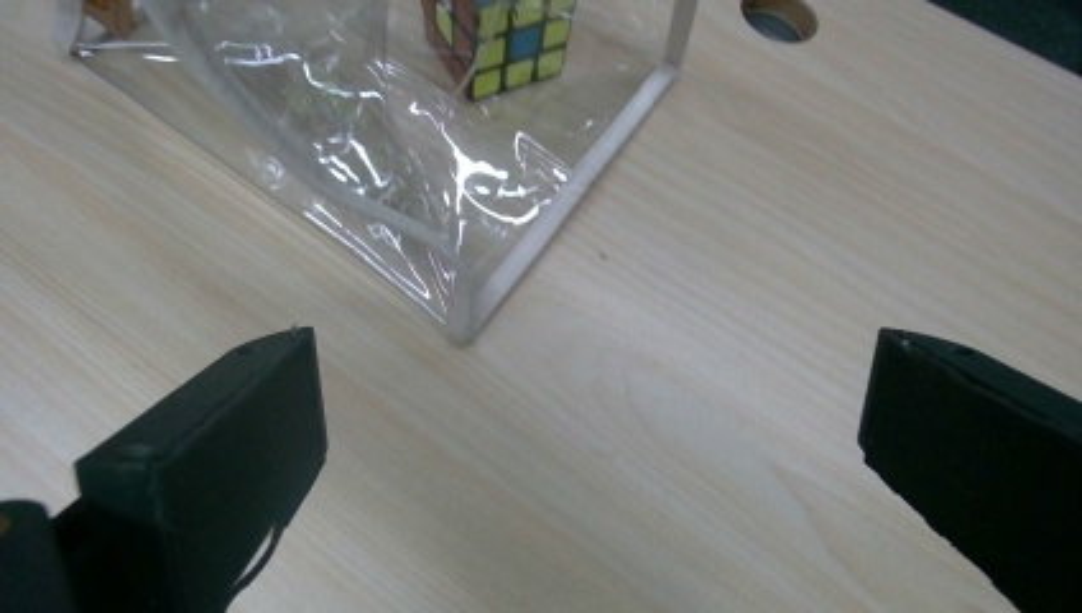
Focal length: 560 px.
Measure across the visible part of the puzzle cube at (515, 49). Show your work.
Physical span ≈ 6.5 cm
Endpoints: (437, 49), (565, 49)
Span in the image = 565 - 437 = 128 px
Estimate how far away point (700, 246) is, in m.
0.266
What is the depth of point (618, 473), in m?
0.217
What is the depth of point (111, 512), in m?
0.053
